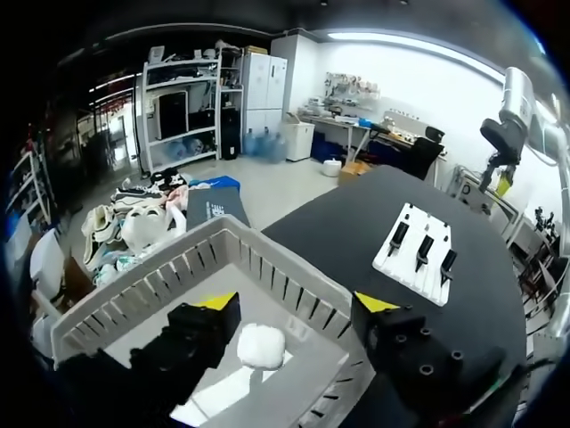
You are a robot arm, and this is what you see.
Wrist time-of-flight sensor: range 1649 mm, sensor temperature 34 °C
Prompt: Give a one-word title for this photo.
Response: Workshop

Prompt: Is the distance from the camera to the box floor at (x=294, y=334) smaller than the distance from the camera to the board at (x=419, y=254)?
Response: Yes

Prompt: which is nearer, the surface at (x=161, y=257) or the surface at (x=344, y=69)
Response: surface at (x=161, y=257)

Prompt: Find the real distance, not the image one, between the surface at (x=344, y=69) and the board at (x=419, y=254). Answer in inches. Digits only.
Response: 150.7

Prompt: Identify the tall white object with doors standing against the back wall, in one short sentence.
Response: It looks like a refrigerator or a tall cabinet.

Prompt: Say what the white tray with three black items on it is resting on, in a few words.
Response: On the dark tabletop

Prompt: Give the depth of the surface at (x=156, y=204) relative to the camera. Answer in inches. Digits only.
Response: 25.1

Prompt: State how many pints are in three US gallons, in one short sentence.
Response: There are 24 US pints in three US gallons.

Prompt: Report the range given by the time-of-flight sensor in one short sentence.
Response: The time-of-flight sensor gives a range of 1649 mm.

